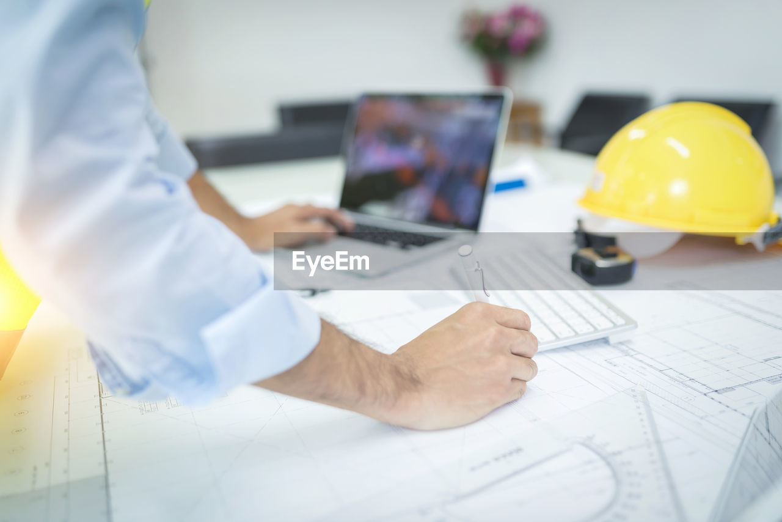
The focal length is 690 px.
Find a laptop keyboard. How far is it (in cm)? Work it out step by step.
Location: (390, 236)
Endpoints: (339, 232), (444, 238)
Span in pixels = sqrt((444 - 339)**2 + (238 - 232)**2) = 105 px
Actual span ~ 17.0 cm
Distance = focal length * actual span / span in pixels = 690 * 17.0 / 105 = 111.7 cm
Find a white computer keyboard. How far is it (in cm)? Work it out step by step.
Location: (553, 305)
Endpoints: (485, 263), (627, 330)
Span in pixels = sqrt((627 - 485)**2 + (330 - 263)**2) = 157 px
Actual span ~ 18.8 cm
Distance = focal length * actual span / span in pixels = 690 * 18.8 / 157 = 82.6 cm
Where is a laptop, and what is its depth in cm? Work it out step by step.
Location: (418, 172)
Endpoints: (356, 273), (486, 90)
Span in pixels = sqrt((486 - 356)**2 + (273 - 90)**2) = 224 px
Actual span ~ 37.4 cm
Distance = focal length * actual span / span in pixels = 690 * 37.4 / 224 = 115.2 cm
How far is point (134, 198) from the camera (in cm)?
51.2
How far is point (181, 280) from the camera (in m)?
0.53
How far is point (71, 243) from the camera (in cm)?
50.4
